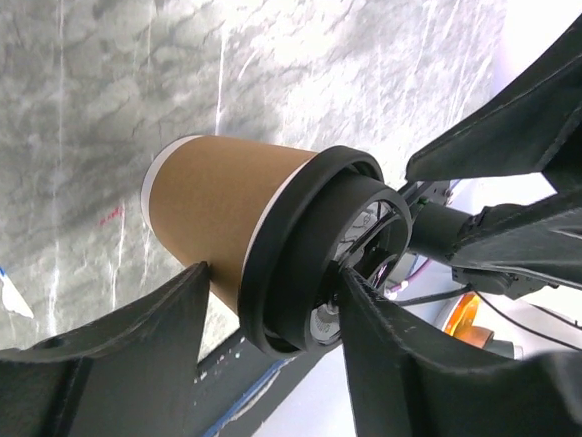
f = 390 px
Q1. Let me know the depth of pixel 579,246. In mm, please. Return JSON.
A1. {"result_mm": 148}

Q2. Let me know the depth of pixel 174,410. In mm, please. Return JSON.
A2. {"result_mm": 106}

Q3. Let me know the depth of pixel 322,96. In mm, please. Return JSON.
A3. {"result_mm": 273}

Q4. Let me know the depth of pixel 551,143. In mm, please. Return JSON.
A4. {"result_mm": 185}

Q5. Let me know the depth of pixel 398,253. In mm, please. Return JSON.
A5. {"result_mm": 171}

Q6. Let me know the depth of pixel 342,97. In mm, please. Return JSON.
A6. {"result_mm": 291}

